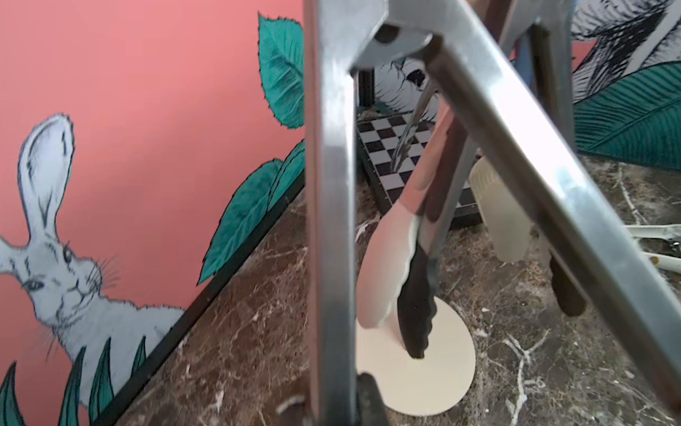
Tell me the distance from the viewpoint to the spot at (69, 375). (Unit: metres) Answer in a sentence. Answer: Looking through the camera, the spot at (69, 375) is about 0.390 m away.
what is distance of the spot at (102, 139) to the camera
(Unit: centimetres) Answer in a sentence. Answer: The depth of the spot at (102, 139) is 35.6 cm.
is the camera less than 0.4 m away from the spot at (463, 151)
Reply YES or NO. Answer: YES
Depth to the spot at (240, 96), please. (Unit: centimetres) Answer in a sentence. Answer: The distance between the lens and the spot at (240, 96) is 51.3 cm.
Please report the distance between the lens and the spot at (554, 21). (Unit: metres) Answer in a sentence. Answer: The spot at (554, 21) appears at a camera distance of 0.159 m.
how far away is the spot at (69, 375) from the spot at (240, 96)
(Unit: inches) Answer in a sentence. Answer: As the crow flies, the spot at (240, 96) to the spot at (69, 375) is 14.5 in.
